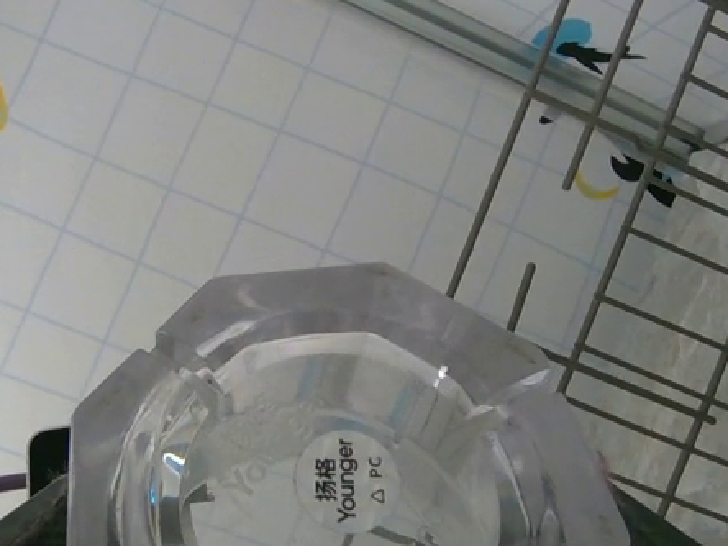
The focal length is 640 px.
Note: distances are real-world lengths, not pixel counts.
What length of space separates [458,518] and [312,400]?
2.4 cm

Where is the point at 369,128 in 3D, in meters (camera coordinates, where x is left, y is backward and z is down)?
(-0.005, -0.639, -0.143)

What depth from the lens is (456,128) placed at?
655 millimetres

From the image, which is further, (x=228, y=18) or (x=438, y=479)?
(x=228, y=18)

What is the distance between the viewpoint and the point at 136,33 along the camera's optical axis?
23.64 inches

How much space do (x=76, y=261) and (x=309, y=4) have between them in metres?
0.337

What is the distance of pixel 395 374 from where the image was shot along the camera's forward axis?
8.8 cm

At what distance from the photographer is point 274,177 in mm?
621

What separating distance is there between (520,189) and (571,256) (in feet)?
0.285

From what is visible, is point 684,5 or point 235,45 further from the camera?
point 235,45

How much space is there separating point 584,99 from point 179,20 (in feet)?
1.329

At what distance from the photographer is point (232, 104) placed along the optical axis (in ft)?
2.019

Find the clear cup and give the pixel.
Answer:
(343, 538)

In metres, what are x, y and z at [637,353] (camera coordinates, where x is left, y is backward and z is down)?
(-0.240, -0.584, 0.071)

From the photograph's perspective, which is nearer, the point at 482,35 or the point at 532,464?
the point at 532,464

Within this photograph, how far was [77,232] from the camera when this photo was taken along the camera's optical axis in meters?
0.587

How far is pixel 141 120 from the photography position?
0.600 meters

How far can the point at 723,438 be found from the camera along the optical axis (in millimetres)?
451
